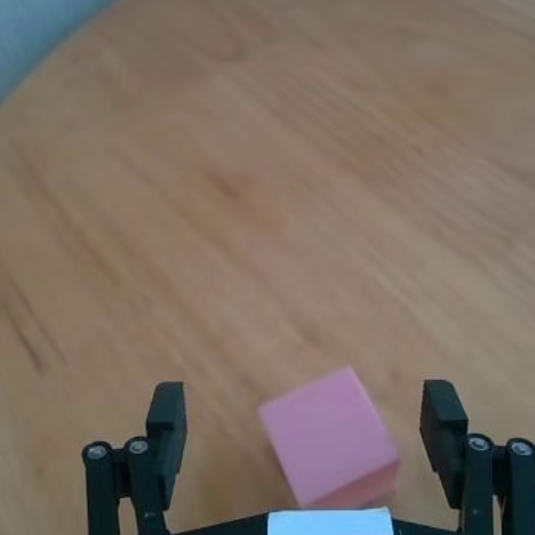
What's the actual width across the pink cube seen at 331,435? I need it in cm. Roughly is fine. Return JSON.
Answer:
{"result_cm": 3}
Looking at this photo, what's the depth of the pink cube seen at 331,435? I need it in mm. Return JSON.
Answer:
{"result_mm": 165}
